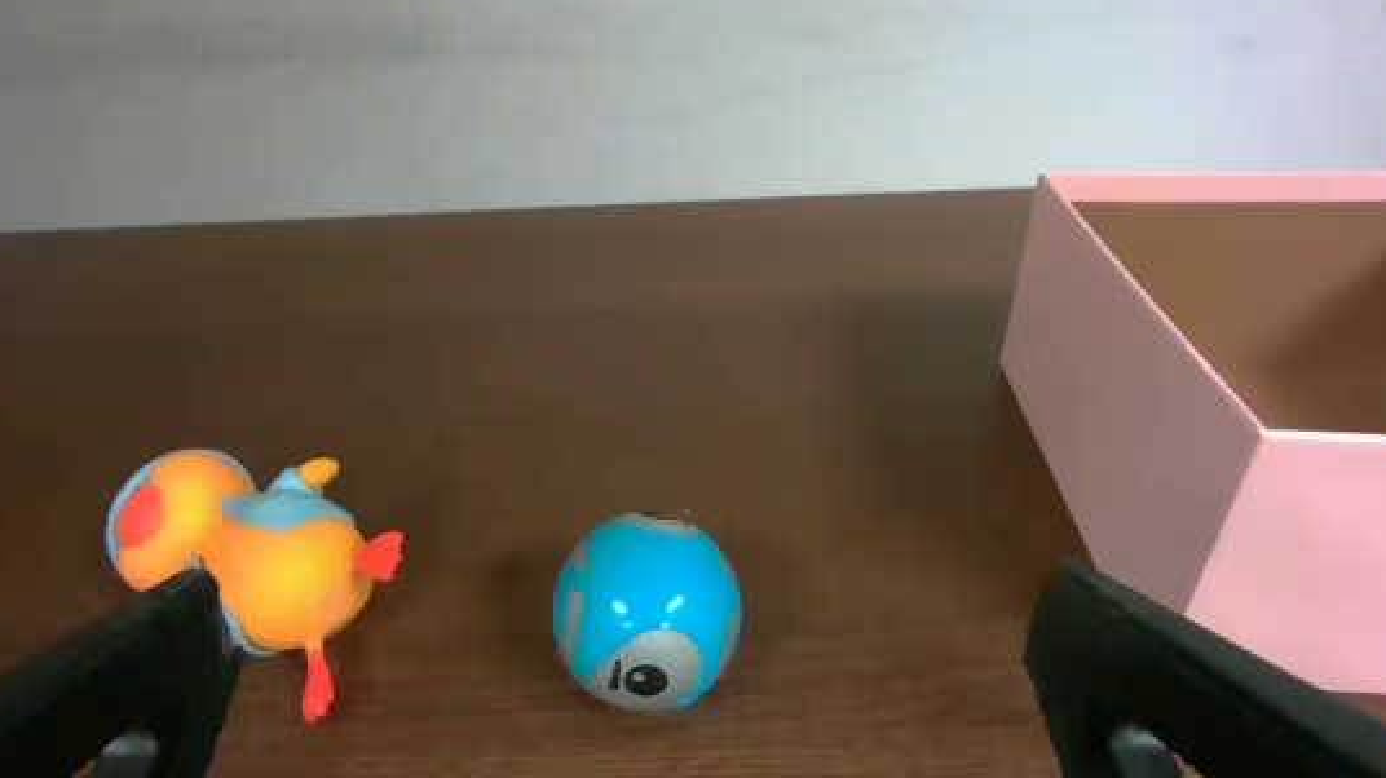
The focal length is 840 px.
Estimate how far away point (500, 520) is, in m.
0.347
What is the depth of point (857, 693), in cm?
27.1
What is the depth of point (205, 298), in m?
0.526
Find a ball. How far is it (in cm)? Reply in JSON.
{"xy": [645, 585], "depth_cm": 24.4}
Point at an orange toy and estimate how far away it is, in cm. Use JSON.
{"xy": [277, 544], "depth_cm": 27.3}
